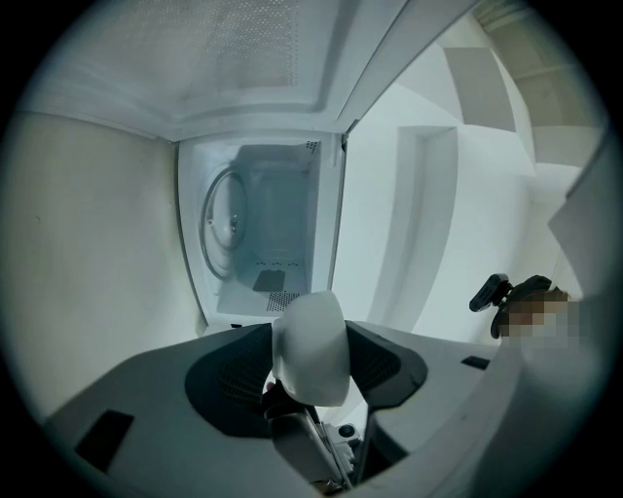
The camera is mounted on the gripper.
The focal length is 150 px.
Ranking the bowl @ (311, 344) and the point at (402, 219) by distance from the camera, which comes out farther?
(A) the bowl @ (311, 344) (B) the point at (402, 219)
(B) the point at (402, 219)
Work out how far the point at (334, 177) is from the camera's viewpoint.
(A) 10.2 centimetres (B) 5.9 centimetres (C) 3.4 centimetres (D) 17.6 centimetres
(D) 17.6 centimetres
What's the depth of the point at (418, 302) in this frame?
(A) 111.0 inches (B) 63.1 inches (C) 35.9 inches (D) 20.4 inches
(D) 20.4 inches
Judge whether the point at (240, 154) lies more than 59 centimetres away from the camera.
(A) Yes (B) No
(B) No
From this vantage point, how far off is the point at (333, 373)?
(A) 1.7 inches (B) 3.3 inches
(B) 3.3 inches
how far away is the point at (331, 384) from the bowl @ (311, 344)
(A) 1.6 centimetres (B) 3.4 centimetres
(B) 3.4 centimetres
